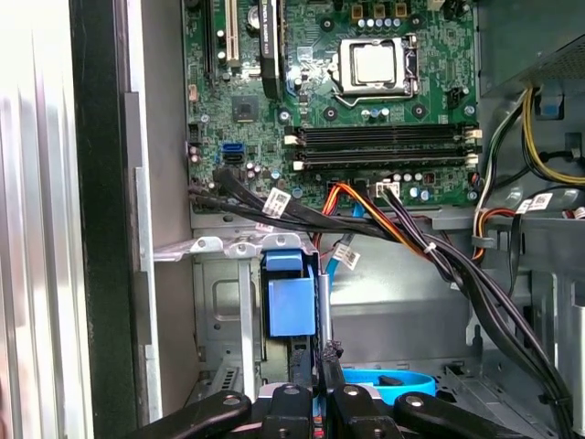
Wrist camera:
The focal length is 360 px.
### Depth to the spot at (x=453, y=278), please.
1. 112.1 cm 2. 67.7 cm 3. 24.7 cm 4. 40.8 cm
3

### Which is the closer of the two, the spot at (x=553, y=228) or the spot at (x=223, y=159)?
1. the spot at (x=223, y=159) 2. the spot at (x=553, y=228)
2

### the depth at the spot at (x=258, y=263)?
1. 34.4 cm 2. 68.5 cm 3. 8.7 cm 4. 17.3 cm
4

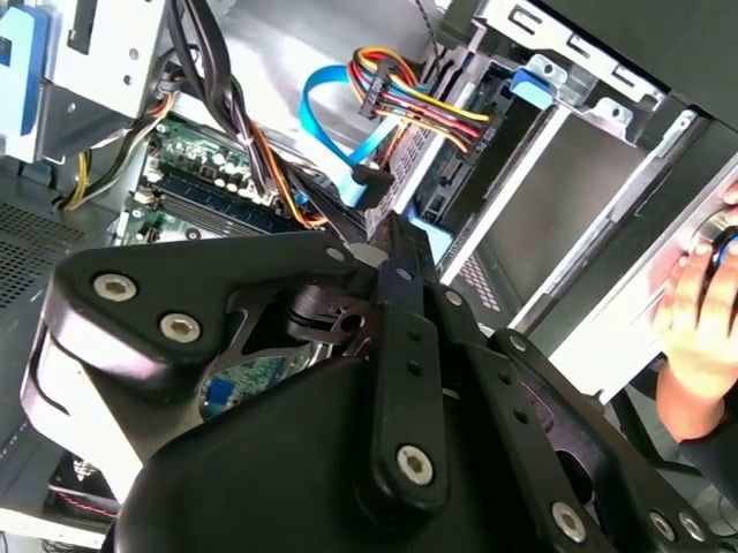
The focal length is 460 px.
### Depth to the spot at (x=623, y=312), please.
1. 20.2 cm 2. 44.3 cm
2

### Which is the closer of the two, the spot at (x=400, y=96) or the spot at (x=173, y=233)?
1. the spot at (x=173, y=233) 2. the spot at (x=400, y=96)
2

### the depth at the spot at (x=544, y=192)?
1. 51.6 cm 2. 28.9 cm 3. 165.0 cm 4. 92.3 cm
2

